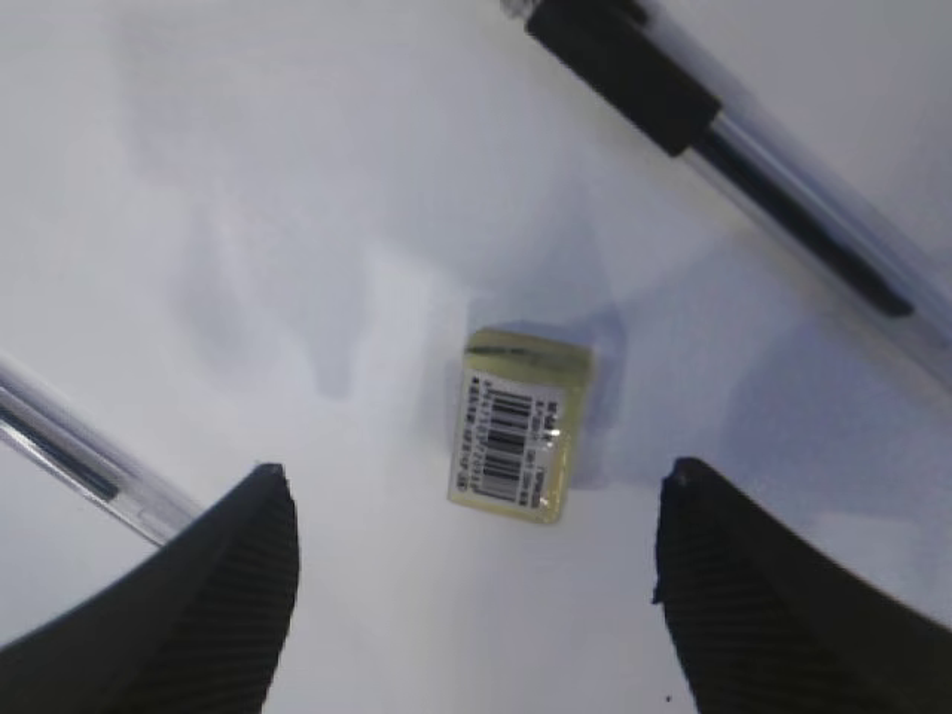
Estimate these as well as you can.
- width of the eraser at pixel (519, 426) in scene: 2.1cm
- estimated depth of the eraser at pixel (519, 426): 12.9cm
